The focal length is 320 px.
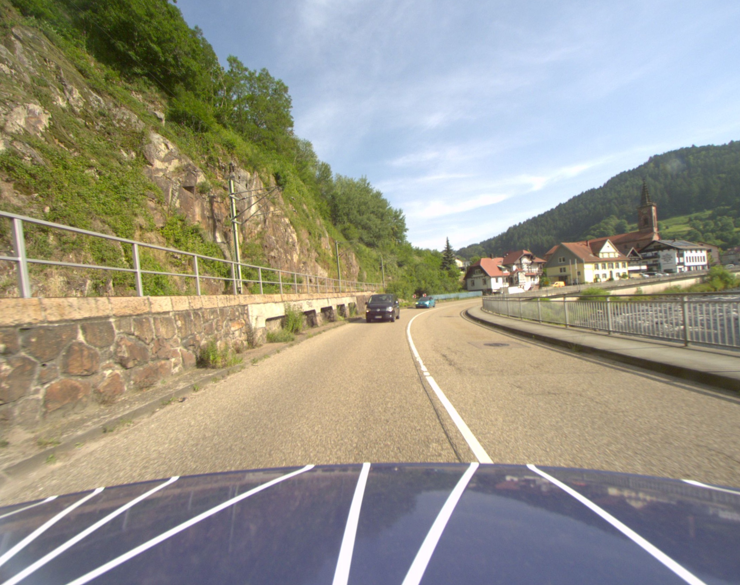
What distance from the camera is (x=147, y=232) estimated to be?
55.1 feet

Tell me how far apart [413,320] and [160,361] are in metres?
19.5

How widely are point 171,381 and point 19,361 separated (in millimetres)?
2852

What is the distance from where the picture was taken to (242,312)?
32.4ft

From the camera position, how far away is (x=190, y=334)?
7.11 metres

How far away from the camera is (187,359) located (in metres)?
6.88

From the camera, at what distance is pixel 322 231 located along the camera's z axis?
46110mm

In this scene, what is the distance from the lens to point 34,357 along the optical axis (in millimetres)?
3782

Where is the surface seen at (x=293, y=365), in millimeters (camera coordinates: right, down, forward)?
(-2010, 1911, 8218)

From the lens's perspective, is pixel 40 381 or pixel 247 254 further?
pixel 247 254

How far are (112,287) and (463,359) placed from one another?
14.4m

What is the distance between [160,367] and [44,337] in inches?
83.5

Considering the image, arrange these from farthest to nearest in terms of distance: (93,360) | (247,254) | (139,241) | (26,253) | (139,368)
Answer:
(247,254), (139,241), (26,253), (139,368), (93,360)

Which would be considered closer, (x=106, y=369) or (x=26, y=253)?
(x=106, y=369)

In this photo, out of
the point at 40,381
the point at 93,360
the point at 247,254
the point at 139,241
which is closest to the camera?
the point at 40,381

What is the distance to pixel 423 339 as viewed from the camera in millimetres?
13260

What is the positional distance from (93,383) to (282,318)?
840 centimetres

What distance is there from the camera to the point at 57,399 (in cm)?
396

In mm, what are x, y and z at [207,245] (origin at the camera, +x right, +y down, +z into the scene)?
(-10529, -3017, 20679)

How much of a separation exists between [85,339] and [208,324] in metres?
3.28

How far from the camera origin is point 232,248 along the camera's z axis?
22765 mm

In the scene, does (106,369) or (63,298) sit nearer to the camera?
(106,369)

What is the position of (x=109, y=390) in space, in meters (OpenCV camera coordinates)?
(-3.98, 1.49, 4.78)
